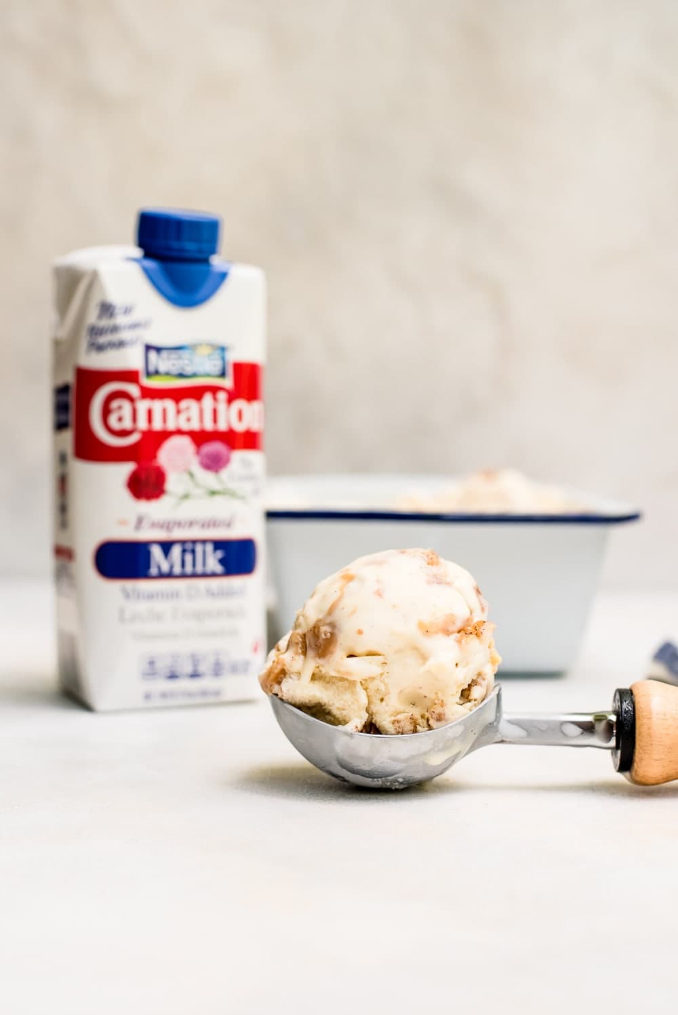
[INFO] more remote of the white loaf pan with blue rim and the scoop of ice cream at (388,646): The white loaf pan with blue rim.
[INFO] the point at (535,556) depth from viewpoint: 686 millimetres.
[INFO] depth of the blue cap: 625 millimetres.
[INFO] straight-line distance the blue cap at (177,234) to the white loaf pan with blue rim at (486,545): 163 millimetres.
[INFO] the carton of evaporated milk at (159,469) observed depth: 631 millimetres.
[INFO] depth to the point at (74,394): 630 millimetres.
